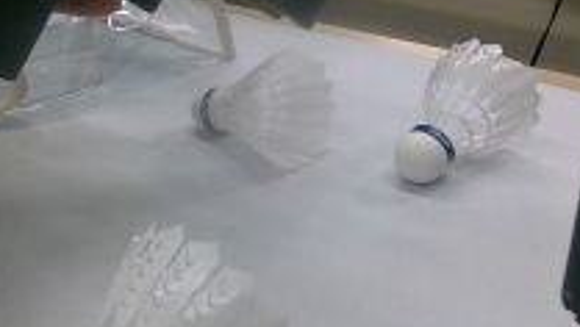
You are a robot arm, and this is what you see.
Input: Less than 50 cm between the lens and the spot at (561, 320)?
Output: yep
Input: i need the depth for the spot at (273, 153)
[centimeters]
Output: Roughly 32.7 cm from the viewpoint.
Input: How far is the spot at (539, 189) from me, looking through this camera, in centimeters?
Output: The depth is 30.8 cm.
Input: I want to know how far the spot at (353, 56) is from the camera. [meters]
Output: Close to 0.494 m.
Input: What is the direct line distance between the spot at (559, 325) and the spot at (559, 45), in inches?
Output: My estimate is 53.1 in.
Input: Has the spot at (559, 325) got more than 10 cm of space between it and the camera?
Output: yep
